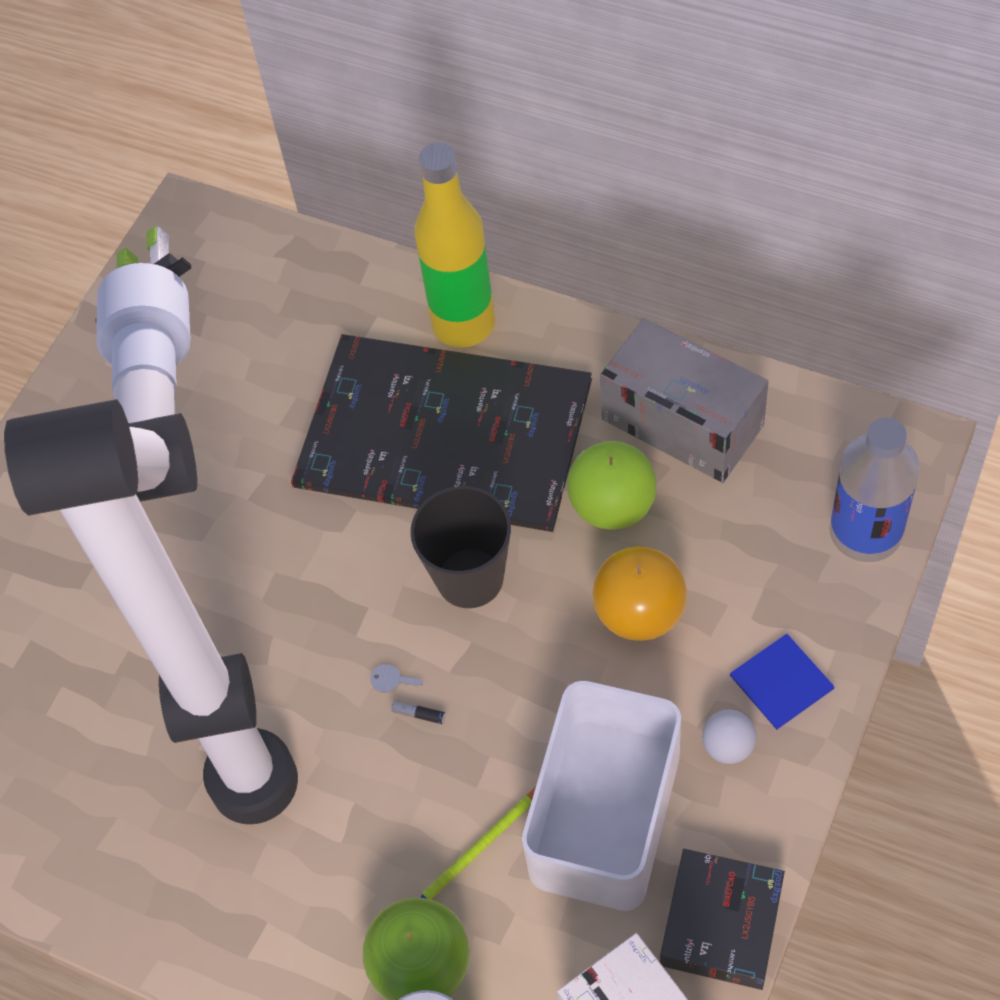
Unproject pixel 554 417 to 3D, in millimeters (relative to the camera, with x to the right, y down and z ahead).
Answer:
(49, -74, 1566)

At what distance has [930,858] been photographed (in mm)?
2273

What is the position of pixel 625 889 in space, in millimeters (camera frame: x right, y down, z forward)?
(94, 290, 1300)

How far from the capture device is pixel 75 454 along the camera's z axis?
3.098 feet

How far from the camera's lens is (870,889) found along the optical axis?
2.259 m

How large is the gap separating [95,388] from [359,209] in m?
0.518

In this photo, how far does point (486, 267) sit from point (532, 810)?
507 mm

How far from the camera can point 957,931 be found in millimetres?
2223

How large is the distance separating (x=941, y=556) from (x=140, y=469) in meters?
1.320

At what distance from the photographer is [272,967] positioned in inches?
52.94

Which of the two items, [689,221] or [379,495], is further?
[689,221]

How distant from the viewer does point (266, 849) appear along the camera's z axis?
1393 mm

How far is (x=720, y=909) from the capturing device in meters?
1.312

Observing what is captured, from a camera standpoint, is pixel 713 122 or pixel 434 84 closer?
pixel 713 122

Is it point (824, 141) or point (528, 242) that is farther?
point (528, 242)

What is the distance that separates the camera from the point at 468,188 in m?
1.916

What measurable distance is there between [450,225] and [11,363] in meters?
1.498
